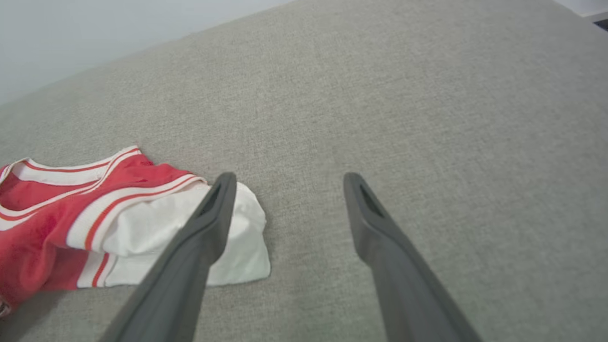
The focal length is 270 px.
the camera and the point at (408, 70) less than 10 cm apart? No
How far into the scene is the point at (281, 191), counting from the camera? 18.2 cm
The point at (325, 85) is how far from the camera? 23.2 cm
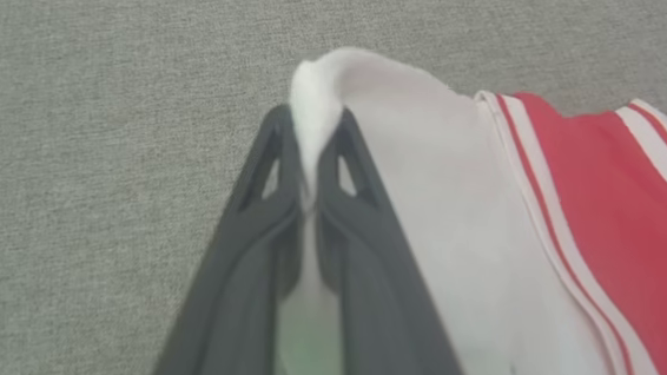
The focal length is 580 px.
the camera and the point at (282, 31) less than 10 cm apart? No
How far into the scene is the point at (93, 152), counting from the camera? 21.8 cm
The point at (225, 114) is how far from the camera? 22.6 cm
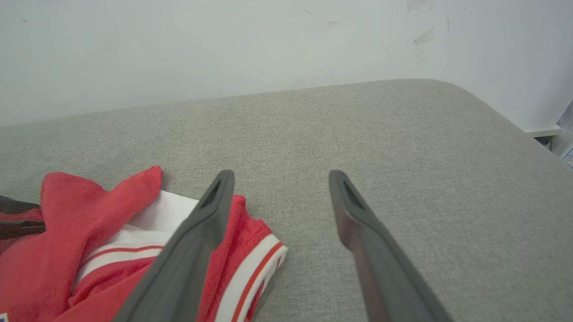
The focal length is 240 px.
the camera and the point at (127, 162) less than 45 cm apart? Yes
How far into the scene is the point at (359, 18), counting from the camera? 49.8 cm
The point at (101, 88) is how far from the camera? 55.4 cm
